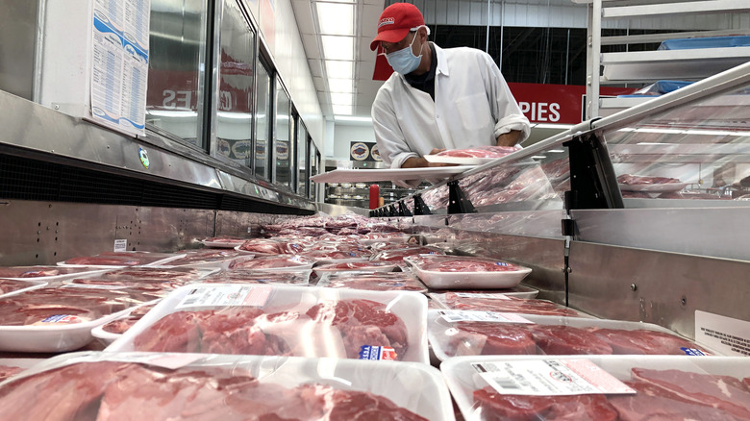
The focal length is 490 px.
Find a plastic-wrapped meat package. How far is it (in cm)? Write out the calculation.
Location: (283, 324)
Endpoints: (115, 341), (424, 324)
Apparent size = sqrt((424 - 115)^2 + (341 - 324)^2) = 309 px
Real size: about 31.1 cm
Distance = focal length * real size / apparent size = 490 * 31.1 / 309 = 49.3 cm
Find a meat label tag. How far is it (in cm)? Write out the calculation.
Location: (550, 377)
Endpoints: (471, 365), (635, 390)
Apparent size = sqrt((635 - 471)^2 + (390 - 365)^2) = 166 px
Real size: about 13.4 cm
Distance = focal length * real size / apparent size = 490 * 13.4 / 166 = 39.6 cm
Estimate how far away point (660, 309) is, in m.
0.516
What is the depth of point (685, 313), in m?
0.493
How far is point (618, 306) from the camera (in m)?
0.560
